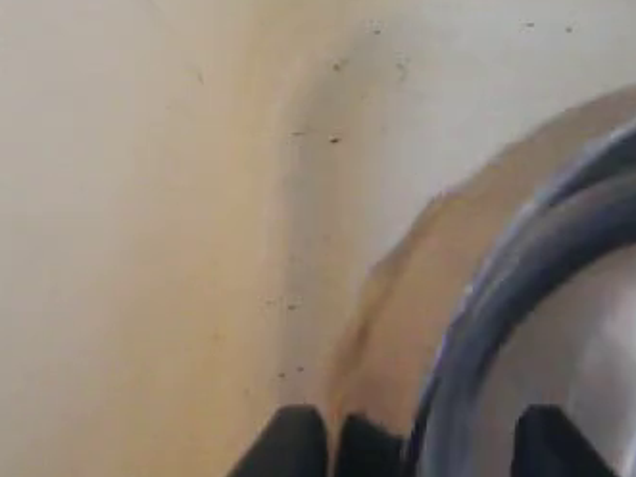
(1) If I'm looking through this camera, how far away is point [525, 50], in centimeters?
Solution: 21.3cm
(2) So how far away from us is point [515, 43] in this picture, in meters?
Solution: 0.213m
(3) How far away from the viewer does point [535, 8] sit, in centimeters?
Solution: 21.3cm
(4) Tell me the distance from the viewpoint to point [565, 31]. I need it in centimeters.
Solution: 21.3cm
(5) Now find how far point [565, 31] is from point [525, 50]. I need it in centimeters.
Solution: 1.0cm
